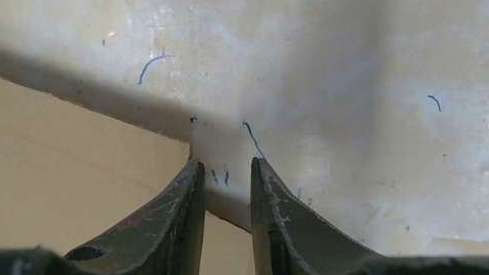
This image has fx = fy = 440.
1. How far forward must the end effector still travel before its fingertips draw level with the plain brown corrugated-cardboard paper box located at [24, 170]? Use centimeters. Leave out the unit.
3.4
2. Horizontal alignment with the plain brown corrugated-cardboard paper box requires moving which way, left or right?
left
